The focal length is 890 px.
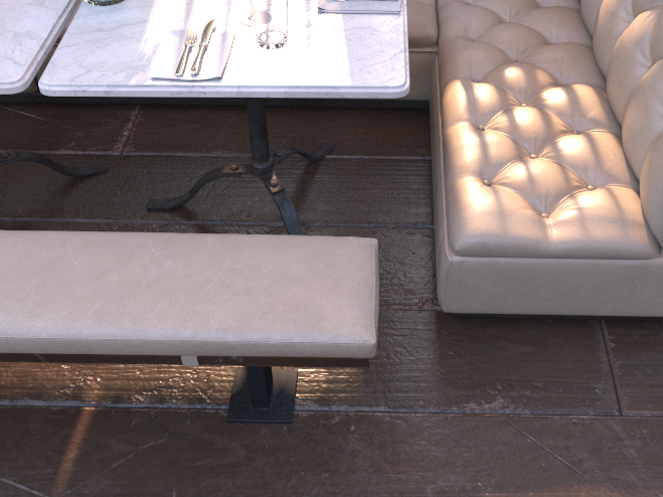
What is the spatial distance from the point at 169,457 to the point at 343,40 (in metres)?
1.01

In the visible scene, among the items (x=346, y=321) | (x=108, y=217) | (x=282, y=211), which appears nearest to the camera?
(x=346, y=321)

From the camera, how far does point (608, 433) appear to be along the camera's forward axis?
6.61ft

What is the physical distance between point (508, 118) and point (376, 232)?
49 centimetres

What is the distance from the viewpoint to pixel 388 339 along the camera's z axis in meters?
2.24

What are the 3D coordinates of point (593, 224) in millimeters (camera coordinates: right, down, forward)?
(620, -55, 2077)

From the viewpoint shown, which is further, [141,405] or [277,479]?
[141,405]

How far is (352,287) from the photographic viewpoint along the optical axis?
6.01 ft

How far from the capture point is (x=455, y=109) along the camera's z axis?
245 cm

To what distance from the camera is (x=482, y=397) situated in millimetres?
2101

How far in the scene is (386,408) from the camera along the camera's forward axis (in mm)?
2092

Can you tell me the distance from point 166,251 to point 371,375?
59 centimetres

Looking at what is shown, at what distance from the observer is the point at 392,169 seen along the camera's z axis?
275 centimetres

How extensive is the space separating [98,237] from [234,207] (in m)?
0.71

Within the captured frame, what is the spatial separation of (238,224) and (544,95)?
37.6 inches

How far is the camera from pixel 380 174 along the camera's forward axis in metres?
2.73

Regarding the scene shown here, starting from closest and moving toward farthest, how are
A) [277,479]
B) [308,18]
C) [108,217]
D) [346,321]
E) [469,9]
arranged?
[346,321] → [277,479] → [308,18] → [108,217] → [469,9]

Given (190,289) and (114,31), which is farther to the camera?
(114,31)

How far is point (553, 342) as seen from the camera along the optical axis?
7.27ft

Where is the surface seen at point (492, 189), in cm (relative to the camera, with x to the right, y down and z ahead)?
(40, -15, 217)

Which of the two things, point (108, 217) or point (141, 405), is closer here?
point (141, 405)

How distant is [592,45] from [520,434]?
1354 millimetres

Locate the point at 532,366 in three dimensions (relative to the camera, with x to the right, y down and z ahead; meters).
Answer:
(0.49, 0.29, 2.16)
